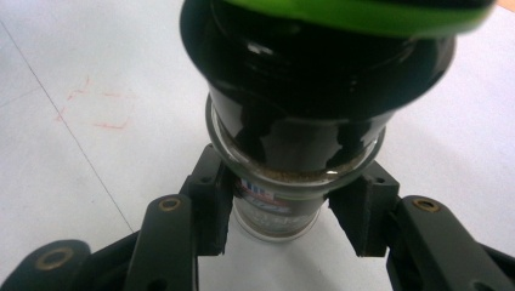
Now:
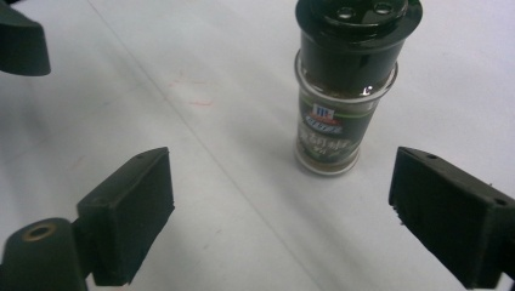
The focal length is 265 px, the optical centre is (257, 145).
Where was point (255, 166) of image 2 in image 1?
hidden
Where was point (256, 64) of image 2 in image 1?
[192, 73]
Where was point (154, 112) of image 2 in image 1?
[41, 136]
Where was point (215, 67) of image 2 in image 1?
[136, 73]
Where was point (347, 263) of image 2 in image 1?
out of view
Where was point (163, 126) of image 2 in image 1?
[51, 159]
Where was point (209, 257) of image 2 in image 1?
out of view
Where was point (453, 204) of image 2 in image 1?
on the gripper
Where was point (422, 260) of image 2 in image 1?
out of view
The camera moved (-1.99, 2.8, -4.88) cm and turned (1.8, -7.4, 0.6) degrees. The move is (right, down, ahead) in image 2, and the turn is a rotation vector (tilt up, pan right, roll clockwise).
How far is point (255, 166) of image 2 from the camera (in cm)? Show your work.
In image 1: hidden, so can't triangulate
Depth ≈ 17.7 cm
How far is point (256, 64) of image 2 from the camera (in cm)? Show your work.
In image 1: (192, 73)
Lens distortion: small
With the camera's turn undone = (192, 73) rotated by (-1.8, 7.4, -0.6) degrees = (227, 84)
Disparity in x = 227 - 256 = -29 px
Pixels from centre = 227 - 257 = -30 px
Depth = (focal length * move right - pixels from centre * move ahead) / disparity = (265 * (-1.99) - (-30) * (-4.88)) / (-29) = (-527.35 - 146.4) / (-29) = -673.75 / (-29) = 23.2 cm
